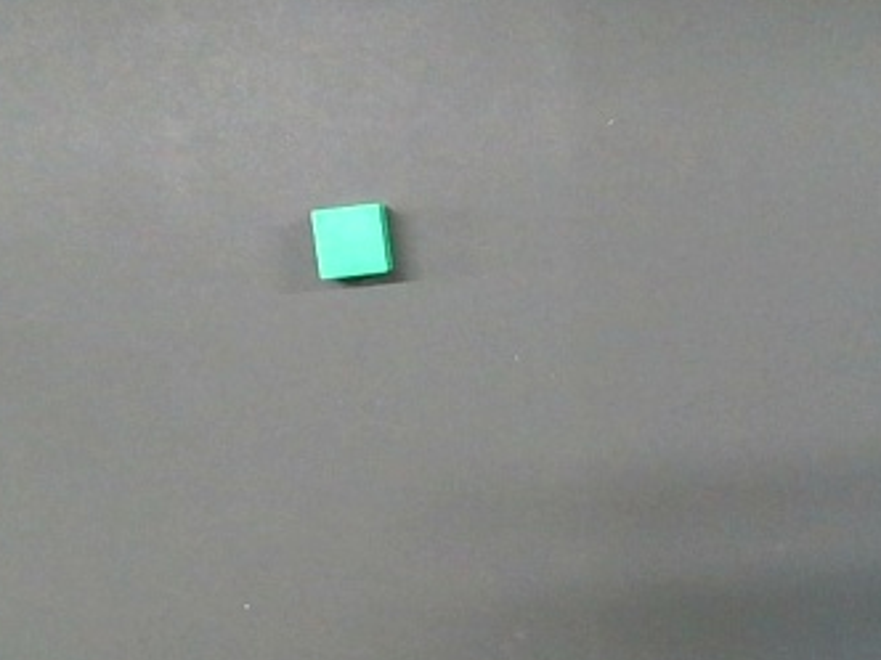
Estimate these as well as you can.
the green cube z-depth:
541 millimeters
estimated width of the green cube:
39 millimeters
